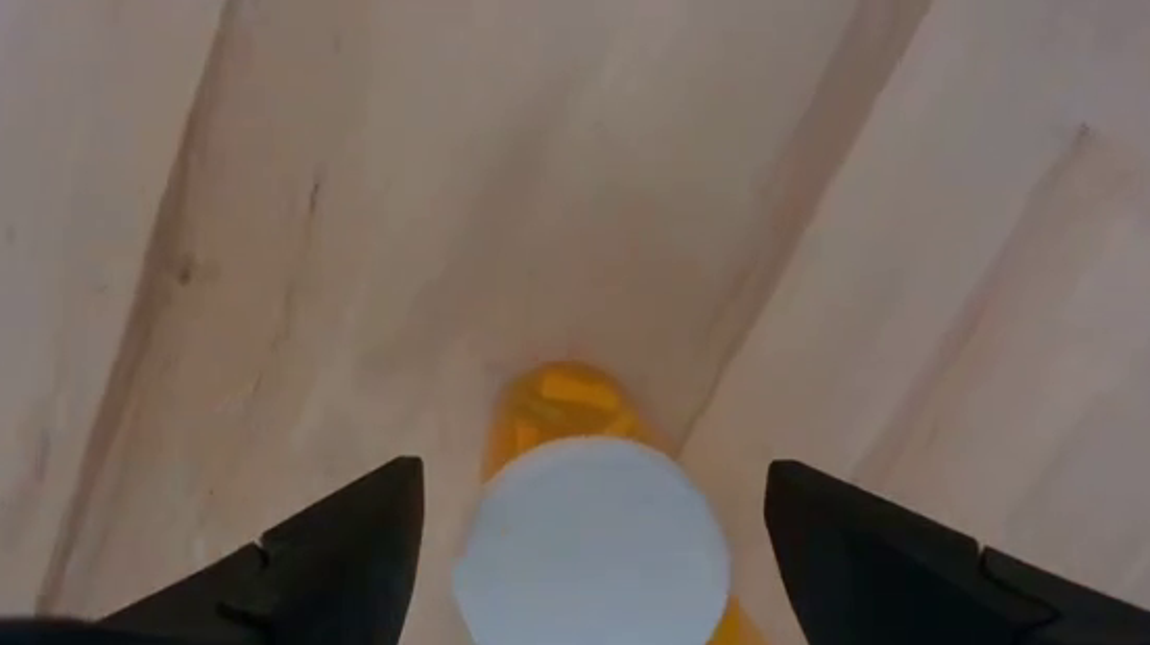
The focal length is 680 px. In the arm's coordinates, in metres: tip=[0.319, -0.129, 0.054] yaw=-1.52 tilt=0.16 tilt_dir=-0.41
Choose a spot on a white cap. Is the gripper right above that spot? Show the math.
White cap: pixel (591, 570)
Going straight down, the gripper lands at: (602, 484)
Gap right in the image ≈ -0.002 m
Gap up in the image ≈ -0.016 m
Image right, in the arm's axes = (cos(yaw), sin(yaw)) = (cos(-1.52), sin(-1.52)) = (0.051, -0.999)
Image up, in the arm's axes = (-sin(yaw), cos(yaw)) = (0.999, 0.051)
Move = gap right · image right + gap up · image up = -0.002 · (0.051, -0.999) + (-0.016) · (0.999, 0.051) = (-0.016, 0.001) m
New position = tip + move = (0.319, -0.129) + (-0.016, 0.001) = (0.303, -0.128) m
Length of the move = √((-0.016)² + 0.001²) = 0.016 m
Lined up (within 0.02 m)? 0.016 < 0.02, so yes
